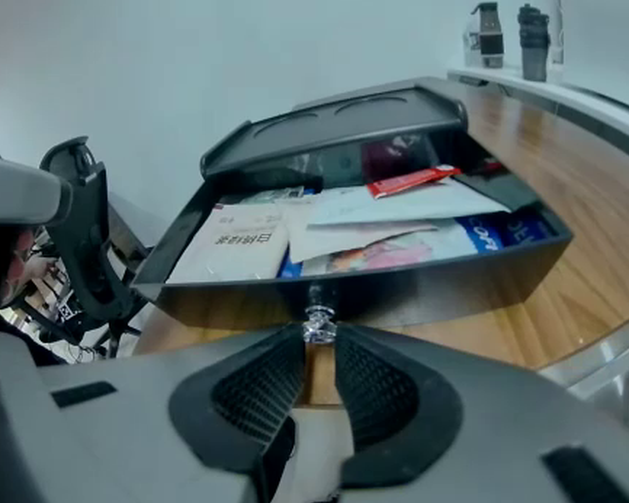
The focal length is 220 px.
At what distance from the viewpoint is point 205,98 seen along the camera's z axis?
0.80 m

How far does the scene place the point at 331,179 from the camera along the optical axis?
187mm

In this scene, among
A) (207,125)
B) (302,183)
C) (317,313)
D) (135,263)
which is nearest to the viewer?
(317,313)

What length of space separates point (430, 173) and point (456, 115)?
0.05 metres

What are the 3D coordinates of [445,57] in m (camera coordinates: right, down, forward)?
(0.534, -0.761, 0.599)

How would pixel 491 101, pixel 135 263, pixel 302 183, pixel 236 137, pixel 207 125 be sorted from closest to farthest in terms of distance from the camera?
1. pixel 302 183
2. pixel 236 137
3. pixel 491 101
4. pixel 207 125
5. pixel 135 263

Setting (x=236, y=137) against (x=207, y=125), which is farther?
(x=207, y=125)

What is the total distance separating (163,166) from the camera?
1060 mm

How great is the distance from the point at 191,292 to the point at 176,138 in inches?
47.39

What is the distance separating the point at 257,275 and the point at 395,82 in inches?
37.10

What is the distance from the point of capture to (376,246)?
0.423ft

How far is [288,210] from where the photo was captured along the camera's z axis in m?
0.16

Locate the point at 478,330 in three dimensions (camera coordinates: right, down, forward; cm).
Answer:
(8.9, 4.6, 10.3)

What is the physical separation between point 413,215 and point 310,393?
4.79 inches

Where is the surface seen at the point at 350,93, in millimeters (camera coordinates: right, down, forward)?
(139, -592, 697)

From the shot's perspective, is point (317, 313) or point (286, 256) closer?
point (317, 313)

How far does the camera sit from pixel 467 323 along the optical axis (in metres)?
0.12

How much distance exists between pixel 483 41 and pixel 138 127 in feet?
5.38

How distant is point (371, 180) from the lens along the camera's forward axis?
0.18 m

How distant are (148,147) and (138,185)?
32.4 centimetres

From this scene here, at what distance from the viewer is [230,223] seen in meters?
0.17

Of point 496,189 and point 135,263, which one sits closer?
point 496,189

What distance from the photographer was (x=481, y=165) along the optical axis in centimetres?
13.4
